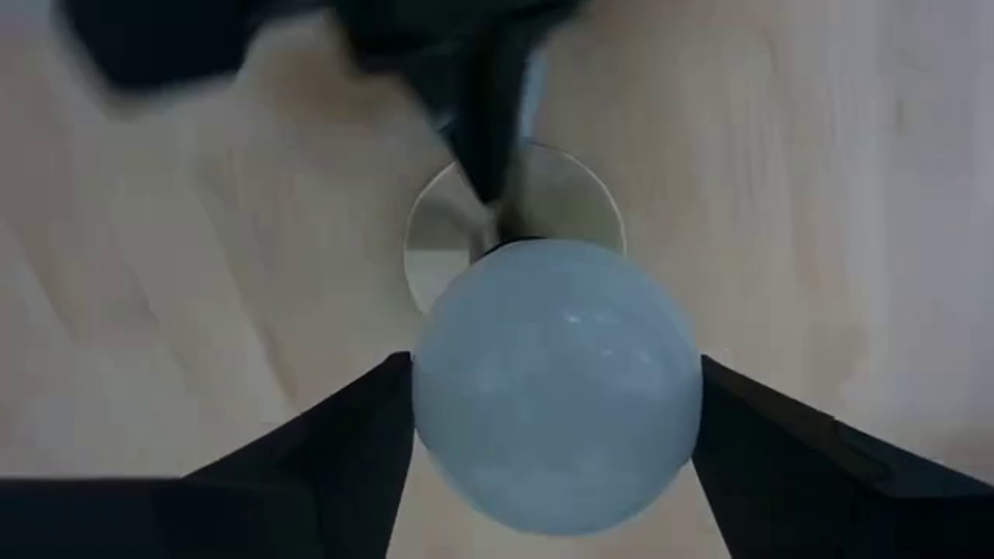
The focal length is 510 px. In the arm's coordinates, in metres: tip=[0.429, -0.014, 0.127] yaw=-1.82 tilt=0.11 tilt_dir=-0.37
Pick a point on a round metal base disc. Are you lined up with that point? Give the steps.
Round metal base disc: pixel (567, 204)
Spot straight below the gripper: (549, 367)
Offset right in the image: about 0.021 m
Offset up in the image: about 0.023 m
Image right, in the arm's axes = (cos(yaw), sin(yaw)) = (cos(-1.82), sin(-1.82)) = (-0.247, -0.969)
Image up, in the arm's axes = (-sin(yaw), cos(yaw)) = (0.969, -0.247)
Move = offset right * image right + offset up * image up = 0.021 * (-0.247, -0.969) + 0.023 * (0.969, -0.247) = (0.017, -0.026) m
Target = tip + move = (0.429, -0.014) + (0.017, -0.026) = (0.446, -0.040) m
Distance to move = sqrt(0.017^2 + (-0.026)^2) = 0.031 m
Lined up (within 0.02 m)? 0.031 >= 0.02, so no
